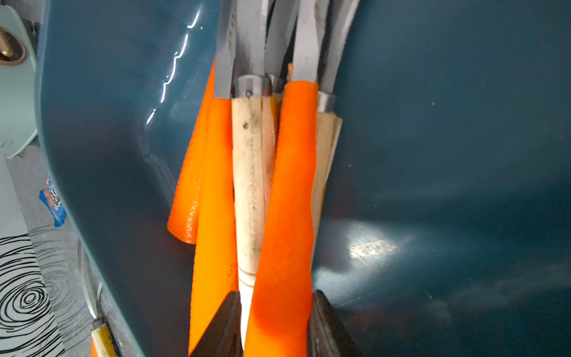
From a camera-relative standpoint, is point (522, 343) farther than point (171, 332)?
No

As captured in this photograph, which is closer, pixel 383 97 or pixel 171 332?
pixel 383 97

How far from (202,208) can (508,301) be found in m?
0.146

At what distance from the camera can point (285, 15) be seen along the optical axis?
0.104 meters

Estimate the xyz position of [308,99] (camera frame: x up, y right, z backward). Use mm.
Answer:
(30, 9, -89)

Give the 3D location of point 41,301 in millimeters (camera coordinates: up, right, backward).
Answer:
(-287, -609, -510)

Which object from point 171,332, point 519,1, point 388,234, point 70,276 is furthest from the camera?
point 70,276

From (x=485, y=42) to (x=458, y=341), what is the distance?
115 millimetres

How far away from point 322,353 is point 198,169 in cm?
11.9

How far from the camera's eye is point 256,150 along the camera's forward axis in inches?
3.71

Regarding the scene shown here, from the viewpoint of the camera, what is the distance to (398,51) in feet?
0.321

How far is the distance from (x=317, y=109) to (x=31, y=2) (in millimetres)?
408

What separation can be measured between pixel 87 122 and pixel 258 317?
16.9cm

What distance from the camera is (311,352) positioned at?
9.8 cm

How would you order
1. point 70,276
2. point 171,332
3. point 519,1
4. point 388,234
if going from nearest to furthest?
point 519,1 → point 388,234 → point 171,332 → point 70,276

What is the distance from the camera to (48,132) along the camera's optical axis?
134mm

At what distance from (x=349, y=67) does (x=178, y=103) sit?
127 millimetres

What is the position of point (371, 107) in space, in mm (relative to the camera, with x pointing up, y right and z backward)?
(32, 41, -107)

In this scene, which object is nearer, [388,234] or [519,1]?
[519,1]

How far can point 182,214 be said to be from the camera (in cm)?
15.7

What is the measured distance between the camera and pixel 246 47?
97mm

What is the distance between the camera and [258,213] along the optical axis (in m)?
0.098

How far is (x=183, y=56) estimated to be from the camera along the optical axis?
150mm
